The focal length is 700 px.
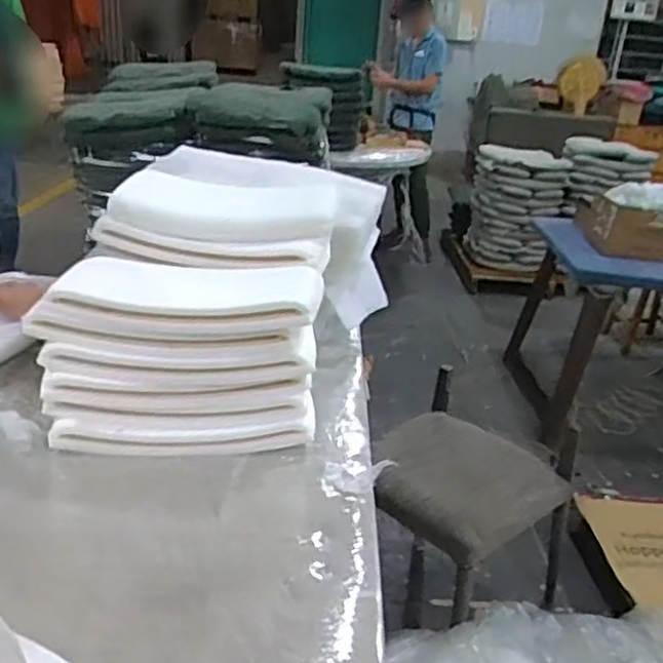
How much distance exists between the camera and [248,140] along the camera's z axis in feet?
7.585

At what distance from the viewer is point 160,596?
3.054ft

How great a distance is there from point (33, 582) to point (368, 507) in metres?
0.514

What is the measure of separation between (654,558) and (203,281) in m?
1.555

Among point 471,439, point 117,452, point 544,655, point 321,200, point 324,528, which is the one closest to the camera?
point 324,528

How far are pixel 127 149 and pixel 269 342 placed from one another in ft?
4.930

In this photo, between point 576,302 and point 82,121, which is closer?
point 82,121

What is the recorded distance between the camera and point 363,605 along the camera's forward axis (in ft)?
3.232

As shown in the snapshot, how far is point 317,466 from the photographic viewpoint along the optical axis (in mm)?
1218

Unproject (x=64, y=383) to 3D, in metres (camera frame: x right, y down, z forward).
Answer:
(-0.452, 0.088, 1.177)

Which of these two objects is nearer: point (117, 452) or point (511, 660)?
point (117, 452)

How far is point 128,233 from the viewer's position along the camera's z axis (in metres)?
1.385

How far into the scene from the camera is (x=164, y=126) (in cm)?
236.1

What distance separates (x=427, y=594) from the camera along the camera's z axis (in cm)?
205.1

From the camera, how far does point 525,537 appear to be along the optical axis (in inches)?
77.81

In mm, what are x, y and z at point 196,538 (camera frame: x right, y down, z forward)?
(-200, 306, 1033)

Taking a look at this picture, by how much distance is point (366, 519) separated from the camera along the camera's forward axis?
1140mm

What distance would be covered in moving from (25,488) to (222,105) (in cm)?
157.3

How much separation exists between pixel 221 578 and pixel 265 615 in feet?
0.303

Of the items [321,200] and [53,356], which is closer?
[53,356]

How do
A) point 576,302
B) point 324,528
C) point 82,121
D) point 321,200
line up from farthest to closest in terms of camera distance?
1. point 576,302
2. point 82,121
3. point 321,200
4. point 324,528

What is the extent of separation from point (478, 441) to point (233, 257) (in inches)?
32.83

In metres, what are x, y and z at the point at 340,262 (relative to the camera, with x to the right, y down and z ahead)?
(0.019, -0.152, 1.533)
